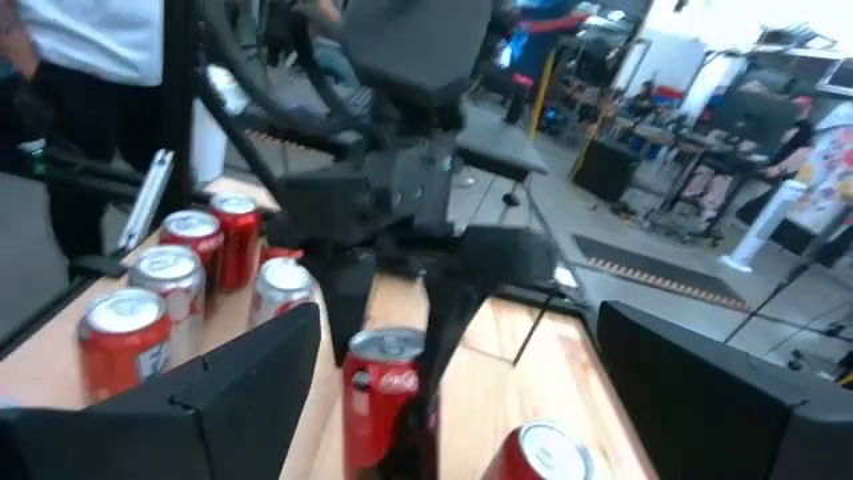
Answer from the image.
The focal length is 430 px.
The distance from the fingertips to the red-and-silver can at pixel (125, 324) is thirty-four centimetres.
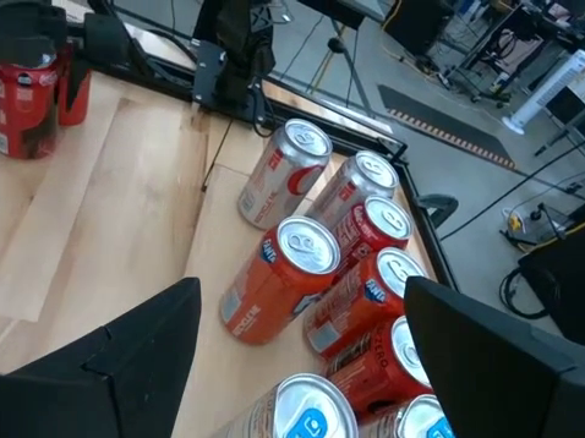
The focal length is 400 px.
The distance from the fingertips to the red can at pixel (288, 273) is eighteen centimetres.
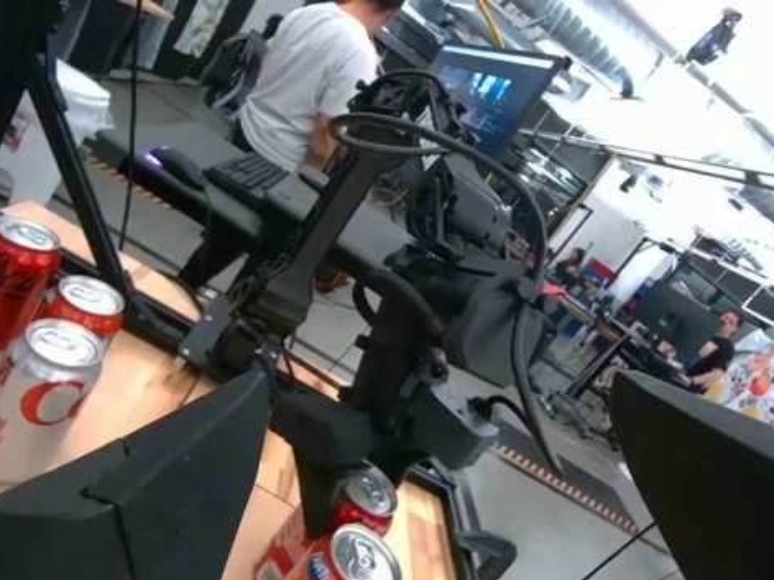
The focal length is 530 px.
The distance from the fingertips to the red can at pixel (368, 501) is thirty centimetres.
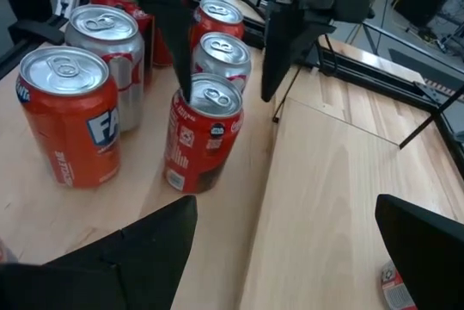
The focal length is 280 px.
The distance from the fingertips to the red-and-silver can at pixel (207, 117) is fourteen centimetres.
